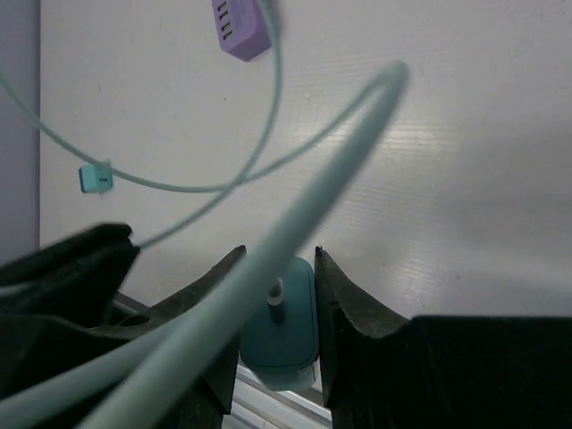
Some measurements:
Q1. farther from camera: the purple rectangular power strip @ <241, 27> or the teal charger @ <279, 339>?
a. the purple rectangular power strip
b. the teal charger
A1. a. the purple rectangular power strip

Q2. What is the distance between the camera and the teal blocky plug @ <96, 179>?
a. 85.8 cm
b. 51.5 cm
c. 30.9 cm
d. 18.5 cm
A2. b. 51.5 cm

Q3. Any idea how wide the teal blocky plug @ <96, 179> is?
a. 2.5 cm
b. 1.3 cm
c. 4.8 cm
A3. c. 4.8 cm

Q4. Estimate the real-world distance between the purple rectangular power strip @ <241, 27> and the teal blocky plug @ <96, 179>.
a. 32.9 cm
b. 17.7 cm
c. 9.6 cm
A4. a. 32.9 cm

